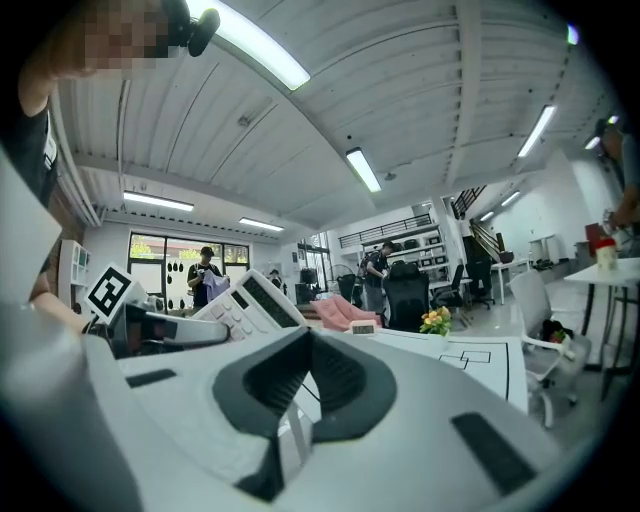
the spot at pixel (412, 134) range from camera (feet)	5.2
distance from camera to the spot at pixel (242, 268) (feet)	15.9
the spot at pixel (335, 213) camera distance (feet)	13.6
depth of the spot at pixel (216, 188) (feet)	7.6
the spot at pixel (309, 290) depth (from camera) (feet)	18.0
range to the spot at pixel (440, 318) (feet)	1.3
the spot at pixel (279, 237) distance from lens (feet)	18.2
